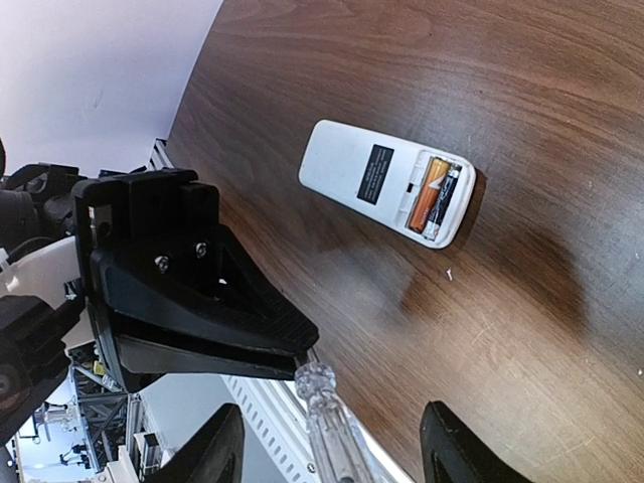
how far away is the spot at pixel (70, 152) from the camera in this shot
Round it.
50cm
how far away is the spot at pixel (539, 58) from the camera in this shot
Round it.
15cm
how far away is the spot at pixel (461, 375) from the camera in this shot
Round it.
18cm
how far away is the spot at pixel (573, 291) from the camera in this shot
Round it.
14cm
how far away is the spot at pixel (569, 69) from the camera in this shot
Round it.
14cm
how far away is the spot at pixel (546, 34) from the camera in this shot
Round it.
15cm
